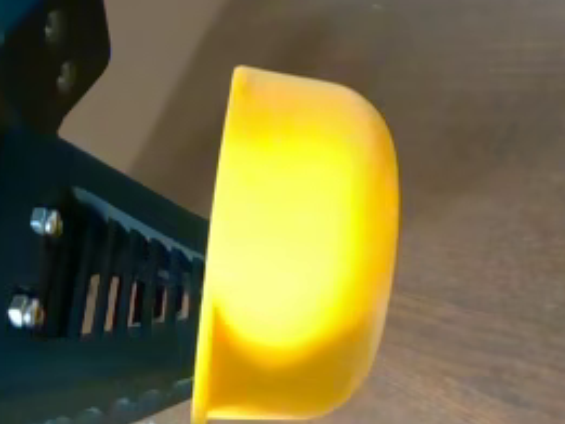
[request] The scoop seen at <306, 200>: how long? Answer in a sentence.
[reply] I make the scoop seen at <306, 200> about 5.5 cm.
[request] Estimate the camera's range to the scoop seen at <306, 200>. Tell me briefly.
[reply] Estimated at 10.4 cm.
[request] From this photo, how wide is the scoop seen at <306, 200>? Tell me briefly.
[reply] About 2.9 cm, judging by the image.
